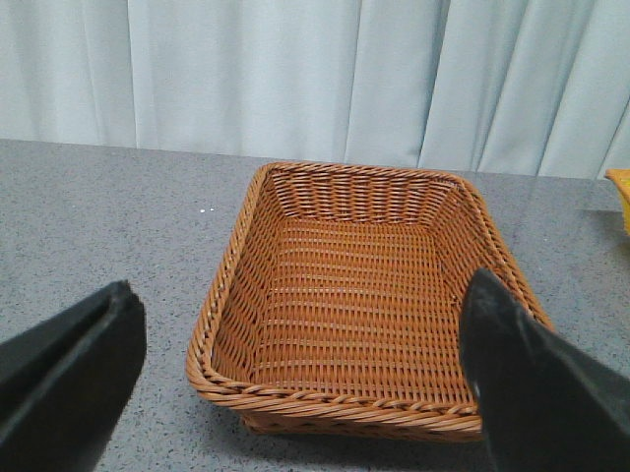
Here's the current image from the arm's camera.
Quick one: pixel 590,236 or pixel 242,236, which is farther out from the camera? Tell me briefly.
Pixel 590,236 is further away.
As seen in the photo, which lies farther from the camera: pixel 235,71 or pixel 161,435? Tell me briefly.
Pixel 235,71 is the farther one.
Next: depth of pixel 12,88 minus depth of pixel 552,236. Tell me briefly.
It's 9.8 centimetres deeper.
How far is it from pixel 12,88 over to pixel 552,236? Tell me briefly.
Looks like 75.1 centimetres.
